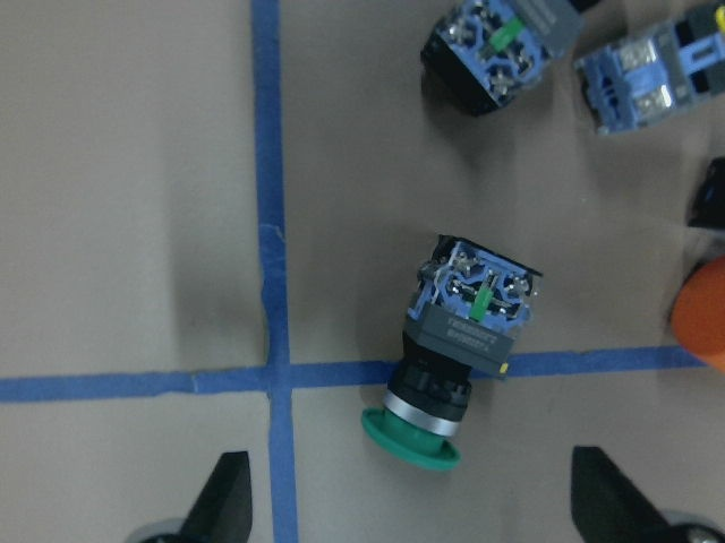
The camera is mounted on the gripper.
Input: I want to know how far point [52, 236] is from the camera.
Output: 18.9 cm
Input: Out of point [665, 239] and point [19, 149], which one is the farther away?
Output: Point [665, 239]
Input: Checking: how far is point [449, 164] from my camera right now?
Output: 19.8 cm
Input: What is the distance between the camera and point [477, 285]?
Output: 17.9 cm
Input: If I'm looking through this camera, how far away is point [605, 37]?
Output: 19.8 cm
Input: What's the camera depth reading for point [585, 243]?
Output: 20.8 cm
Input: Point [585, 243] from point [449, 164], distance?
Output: 6.3 cm
